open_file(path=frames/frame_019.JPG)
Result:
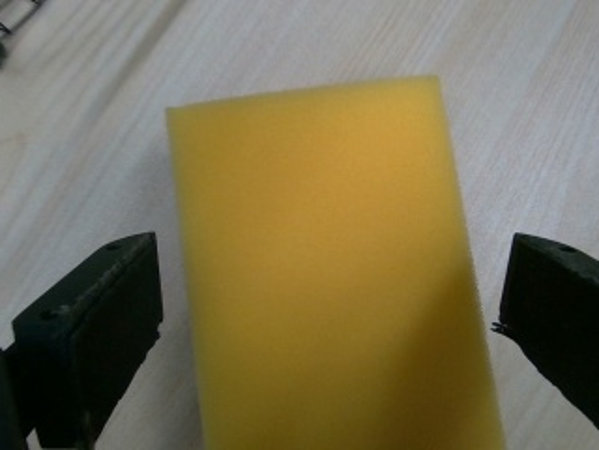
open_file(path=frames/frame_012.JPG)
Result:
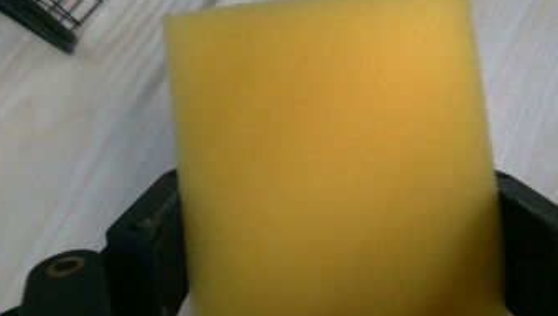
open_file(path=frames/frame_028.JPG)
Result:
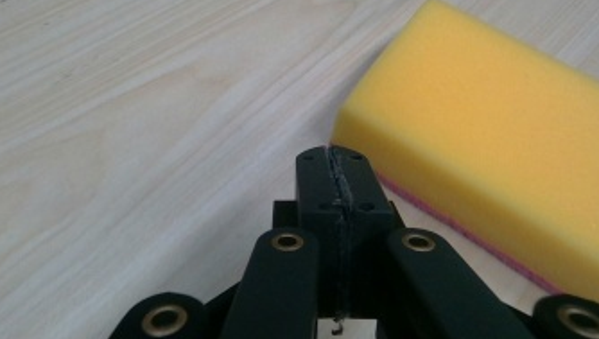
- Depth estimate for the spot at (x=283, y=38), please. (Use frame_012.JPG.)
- about 7.1 centimetres
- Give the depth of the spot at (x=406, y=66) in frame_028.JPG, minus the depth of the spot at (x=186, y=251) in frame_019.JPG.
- 4.1 centimetres
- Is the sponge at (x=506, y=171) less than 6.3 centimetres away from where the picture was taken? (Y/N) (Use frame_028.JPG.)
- N
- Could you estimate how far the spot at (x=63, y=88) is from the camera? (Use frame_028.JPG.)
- about 15.7 centimetres
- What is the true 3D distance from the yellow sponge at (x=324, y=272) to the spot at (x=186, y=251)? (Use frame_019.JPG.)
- about 3.3 centimetres
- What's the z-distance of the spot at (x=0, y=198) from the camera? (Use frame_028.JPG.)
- about 13.5 centimetres
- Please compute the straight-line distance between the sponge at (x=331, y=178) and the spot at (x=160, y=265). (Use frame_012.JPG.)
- about 3.8 centimetres
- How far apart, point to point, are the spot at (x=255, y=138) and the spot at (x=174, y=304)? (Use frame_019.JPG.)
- about 6.0 centimetres
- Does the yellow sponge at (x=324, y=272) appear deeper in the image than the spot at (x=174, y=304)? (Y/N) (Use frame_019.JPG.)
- N
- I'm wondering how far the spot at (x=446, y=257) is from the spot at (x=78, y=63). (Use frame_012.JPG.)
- about 14.7 centimetres
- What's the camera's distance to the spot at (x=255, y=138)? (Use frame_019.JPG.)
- about 9.9 centimetres
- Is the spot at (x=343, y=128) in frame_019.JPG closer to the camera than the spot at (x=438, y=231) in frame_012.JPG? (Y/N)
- N
